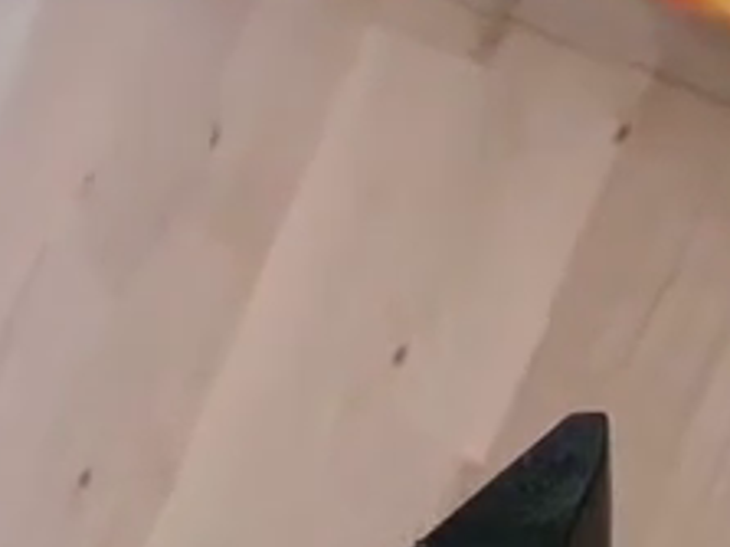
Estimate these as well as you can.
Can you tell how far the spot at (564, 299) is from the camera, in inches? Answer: About 10.4 in.
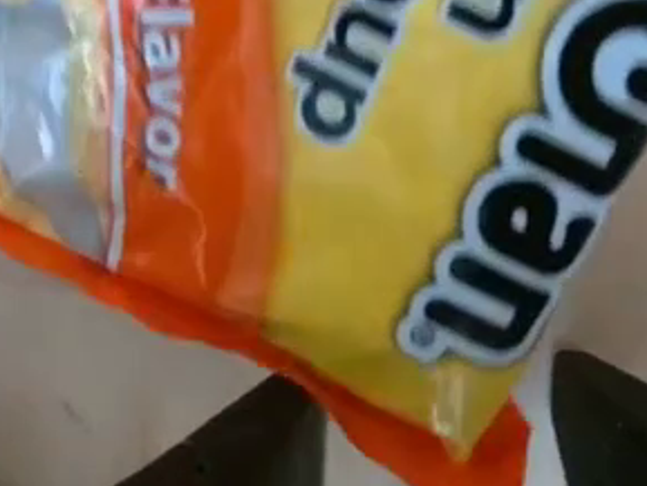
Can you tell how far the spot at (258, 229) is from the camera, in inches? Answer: About 3.1 in.
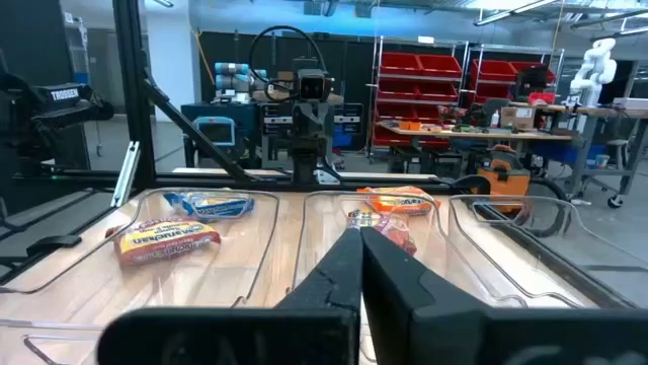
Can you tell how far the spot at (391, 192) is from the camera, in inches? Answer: About 26.6 in.
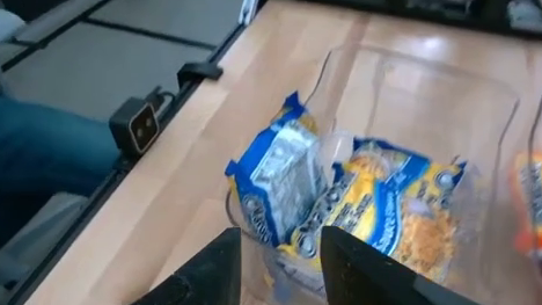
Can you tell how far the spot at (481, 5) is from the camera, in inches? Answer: About 24.3 in.
